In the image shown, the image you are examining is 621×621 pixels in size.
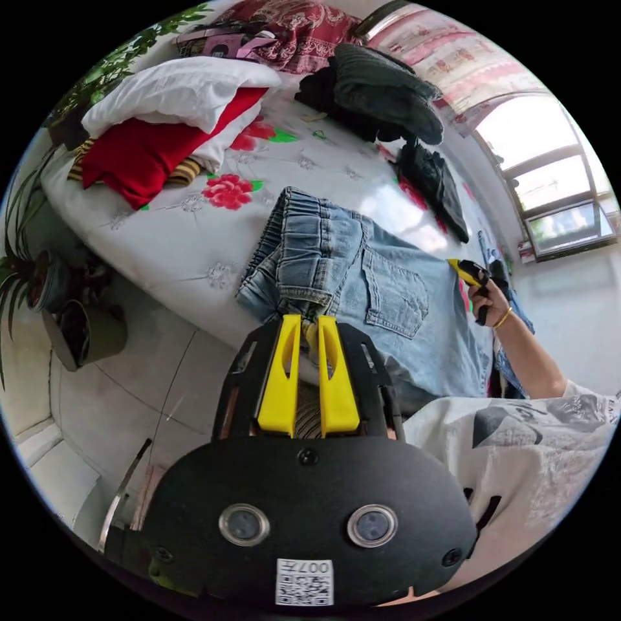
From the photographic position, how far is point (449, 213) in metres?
0.402

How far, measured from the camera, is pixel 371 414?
2.48 inches

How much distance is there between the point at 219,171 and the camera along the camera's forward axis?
0.191 meters

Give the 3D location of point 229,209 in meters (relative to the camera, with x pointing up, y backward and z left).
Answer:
(0.132, -0.192, 0.103)

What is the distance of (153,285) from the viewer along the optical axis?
0.160 m

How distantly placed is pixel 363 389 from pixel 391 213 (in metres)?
0.381

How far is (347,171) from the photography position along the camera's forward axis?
0.290m

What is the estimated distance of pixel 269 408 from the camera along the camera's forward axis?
6.5 centimetres

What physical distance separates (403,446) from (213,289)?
202 mm

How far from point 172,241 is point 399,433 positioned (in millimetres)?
253

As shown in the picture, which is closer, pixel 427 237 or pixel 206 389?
pixel 427 237

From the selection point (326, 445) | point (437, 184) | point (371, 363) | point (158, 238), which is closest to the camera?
point (326, 445)

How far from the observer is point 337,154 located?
287 mm

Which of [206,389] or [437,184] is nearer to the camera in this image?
[437,184]

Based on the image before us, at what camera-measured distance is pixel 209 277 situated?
17.6 centimetres

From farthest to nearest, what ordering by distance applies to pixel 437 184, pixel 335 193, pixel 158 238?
pixel 437 184 > pixel 335 193 > pixel 158 238

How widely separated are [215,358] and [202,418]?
319 millimetres

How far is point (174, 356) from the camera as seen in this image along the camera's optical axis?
71.2 cm

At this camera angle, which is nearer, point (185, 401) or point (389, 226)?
point (389, 226)

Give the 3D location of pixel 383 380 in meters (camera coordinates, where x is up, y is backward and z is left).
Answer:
(-0.029, -0.076, -0.032)

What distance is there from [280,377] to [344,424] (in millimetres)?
34

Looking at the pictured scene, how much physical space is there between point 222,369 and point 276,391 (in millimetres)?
867

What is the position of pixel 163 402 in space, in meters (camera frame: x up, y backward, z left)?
(-0.426, -0.649, 0.730)
